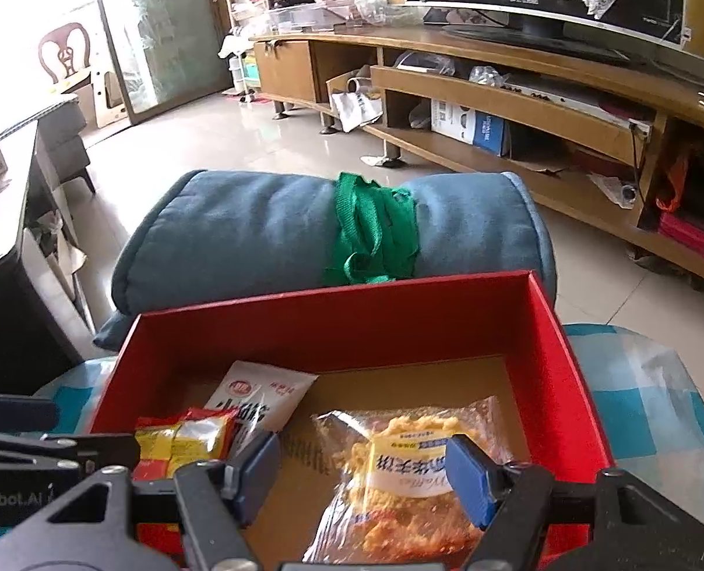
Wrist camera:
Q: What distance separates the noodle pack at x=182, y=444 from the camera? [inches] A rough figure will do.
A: 9 inches.
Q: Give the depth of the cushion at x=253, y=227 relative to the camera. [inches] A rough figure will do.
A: 13 inches.
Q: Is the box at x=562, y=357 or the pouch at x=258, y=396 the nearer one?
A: The box.
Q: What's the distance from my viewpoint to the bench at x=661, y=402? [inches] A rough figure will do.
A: 10 inches.
